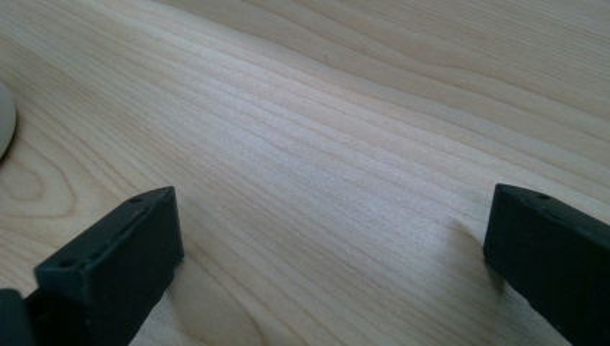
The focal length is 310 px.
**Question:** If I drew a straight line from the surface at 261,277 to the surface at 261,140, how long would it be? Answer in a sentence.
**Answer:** The straight-line distance between the surface at 261,277 and the surface at 261,140 is 0.048 meters.

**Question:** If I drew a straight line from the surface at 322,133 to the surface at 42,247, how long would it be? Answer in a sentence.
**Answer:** The straight-line distance between the surface at 322,133 and the surface at 42,247 is 0.098 meters.

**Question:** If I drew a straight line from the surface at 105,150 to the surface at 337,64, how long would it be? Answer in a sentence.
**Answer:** The straight-line distance between the surface at 105,150 and the surface at 337,64 is 0.096 meters.

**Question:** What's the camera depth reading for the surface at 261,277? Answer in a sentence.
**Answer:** The camera sees the surface at 261,277 at a depth of 0.092 meters.

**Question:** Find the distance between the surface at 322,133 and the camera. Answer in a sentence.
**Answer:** The surface at 322,133 is at a depth of 0.116 meters.

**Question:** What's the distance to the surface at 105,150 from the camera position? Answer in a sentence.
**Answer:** The surface at 105,150 sits 0.112 meters from the camera.

